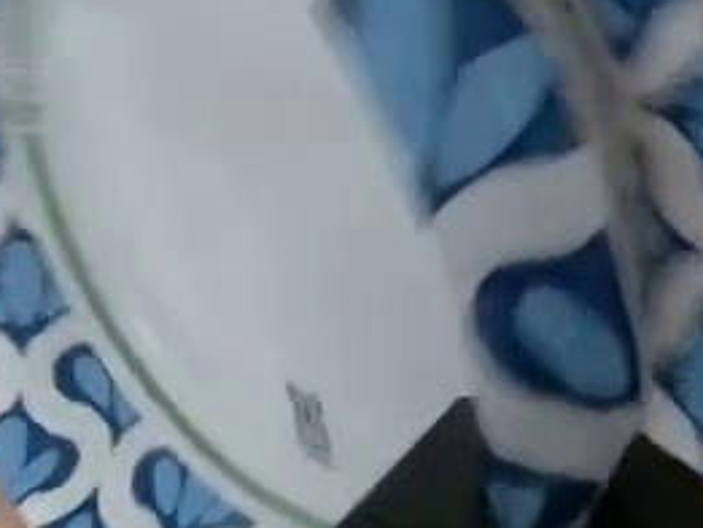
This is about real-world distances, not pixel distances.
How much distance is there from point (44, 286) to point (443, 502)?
0.398 feet

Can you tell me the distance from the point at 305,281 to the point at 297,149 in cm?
2.2

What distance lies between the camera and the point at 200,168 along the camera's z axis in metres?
0.151

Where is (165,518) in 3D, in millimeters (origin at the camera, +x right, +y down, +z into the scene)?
(-34, 48, 167)

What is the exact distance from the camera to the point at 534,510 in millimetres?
76

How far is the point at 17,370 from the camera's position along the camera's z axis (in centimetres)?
17.6

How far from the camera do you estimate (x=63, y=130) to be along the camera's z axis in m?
0.166

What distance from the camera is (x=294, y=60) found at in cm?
12.9

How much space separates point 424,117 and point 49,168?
0.113 meters

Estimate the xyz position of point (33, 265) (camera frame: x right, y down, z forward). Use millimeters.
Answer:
(-60, 0, 174)

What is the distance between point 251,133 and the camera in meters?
0.140

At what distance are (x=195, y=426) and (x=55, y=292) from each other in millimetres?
38

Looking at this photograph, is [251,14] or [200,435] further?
[200,435]

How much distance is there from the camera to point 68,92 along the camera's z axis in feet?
0.532

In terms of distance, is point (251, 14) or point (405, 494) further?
point (251, 14)

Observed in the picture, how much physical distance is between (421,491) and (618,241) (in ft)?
0.093

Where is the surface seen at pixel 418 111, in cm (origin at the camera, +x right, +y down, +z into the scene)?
(0.6, -1.3, 7.6)

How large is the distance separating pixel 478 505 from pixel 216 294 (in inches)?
3.53

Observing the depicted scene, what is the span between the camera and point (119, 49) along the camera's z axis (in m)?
0.152

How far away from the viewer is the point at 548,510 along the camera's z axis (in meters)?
0.076

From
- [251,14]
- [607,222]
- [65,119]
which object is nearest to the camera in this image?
[607,222]

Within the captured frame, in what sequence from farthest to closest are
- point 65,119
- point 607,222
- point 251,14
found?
point 65,119 > point 251,14 > point 607,222

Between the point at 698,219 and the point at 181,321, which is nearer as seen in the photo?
the point at 698,219
